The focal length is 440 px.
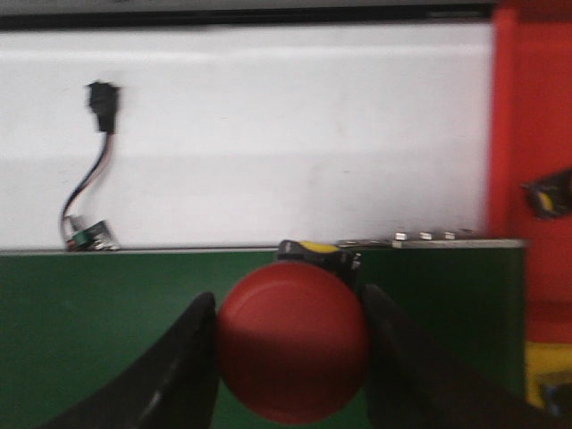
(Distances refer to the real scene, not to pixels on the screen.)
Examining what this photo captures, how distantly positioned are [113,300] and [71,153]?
0.482ft

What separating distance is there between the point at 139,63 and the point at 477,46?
26.7cm

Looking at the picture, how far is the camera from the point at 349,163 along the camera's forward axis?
0.341m

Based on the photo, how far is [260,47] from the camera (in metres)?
0.355

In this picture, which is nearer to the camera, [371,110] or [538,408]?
[538,408]

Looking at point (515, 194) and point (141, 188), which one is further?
point (141, 188)

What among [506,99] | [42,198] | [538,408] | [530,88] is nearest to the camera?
[538,408]

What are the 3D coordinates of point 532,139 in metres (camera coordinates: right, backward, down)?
(0.182, -0.325, -0.047)

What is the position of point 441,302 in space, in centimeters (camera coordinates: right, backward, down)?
(9.4, -26.1, 5.8)

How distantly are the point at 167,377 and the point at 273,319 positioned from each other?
0.090 feet

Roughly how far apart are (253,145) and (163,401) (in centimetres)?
29.1

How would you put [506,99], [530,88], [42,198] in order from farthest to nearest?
[42,198] > [530,88] > [506,99]

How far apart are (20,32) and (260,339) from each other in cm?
39.6

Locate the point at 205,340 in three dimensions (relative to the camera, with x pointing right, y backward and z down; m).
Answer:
(-0.017, -0.096, 0.030)

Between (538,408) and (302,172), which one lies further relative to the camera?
(302,172)

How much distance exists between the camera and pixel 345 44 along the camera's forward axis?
34.9 cm

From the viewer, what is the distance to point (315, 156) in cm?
34.4

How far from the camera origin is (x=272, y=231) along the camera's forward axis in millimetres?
343

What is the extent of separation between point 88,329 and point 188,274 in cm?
7.2

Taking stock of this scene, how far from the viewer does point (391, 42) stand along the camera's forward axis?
34.5 cm

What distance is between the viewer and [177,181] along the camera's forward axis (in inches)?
13.87

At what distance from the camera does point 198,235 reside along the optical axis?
0.347 m

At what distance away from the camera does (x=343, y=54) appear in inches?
13.71
